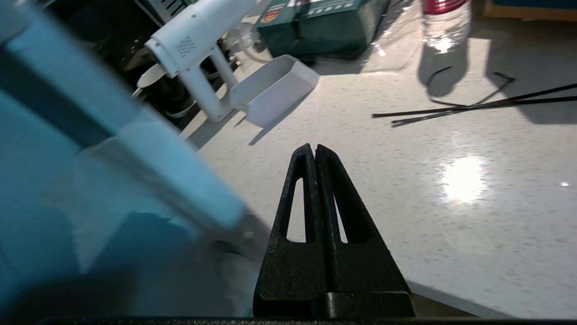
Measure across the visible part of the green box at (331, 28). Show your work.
Physical size ~ 22.6 cm
Edges: (257, 28), (376, 28)
Apparent size = 376 - 257 = 119 px
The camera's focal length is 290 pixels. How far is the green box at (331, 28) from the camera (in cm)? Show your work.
Distance = focal length * physical size / apparent size = 290 * 22.6 / 119 = 55.1 cm
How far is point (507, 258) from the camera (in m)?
0.256
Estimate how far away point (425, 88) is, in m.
0.416
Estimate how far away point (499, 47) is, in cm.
40.4
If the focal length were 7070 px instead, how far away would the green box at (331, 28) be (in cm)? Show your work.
Distance = focal length * physical size / apparent size = 7070 * 22.6 / 119 = 1342.7 cm
